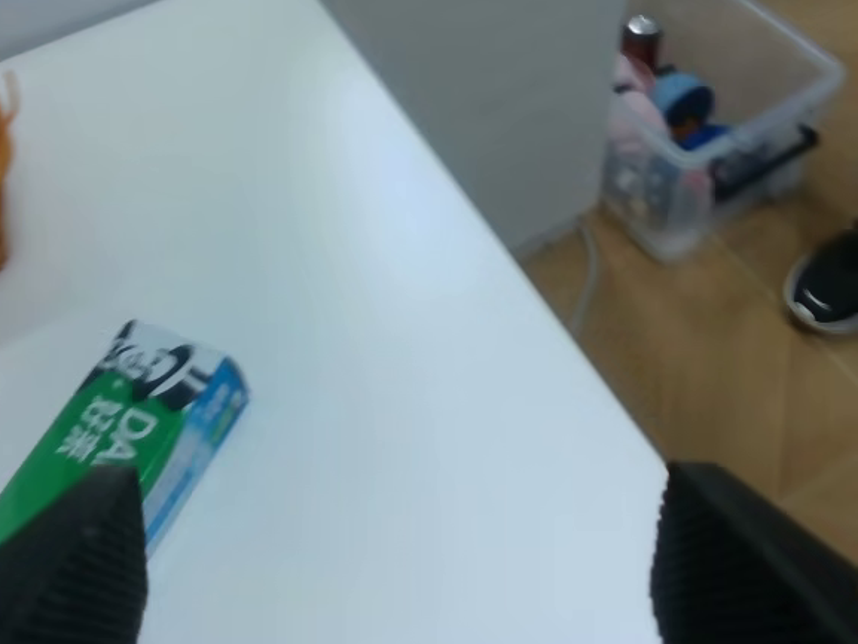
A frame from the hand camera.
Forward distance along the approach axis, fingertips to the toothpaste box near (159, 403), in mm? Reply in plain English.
Along the gripper's pointing direction, the toothpaste box near (159, 403) lies ahead of the fingertips by 278 mm.

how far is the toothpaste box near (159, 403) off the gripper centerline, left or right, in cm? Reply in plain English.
Measured left/right from the fingertips, the toothpaste box near (159, 403) sits 10.0 cm to the left.

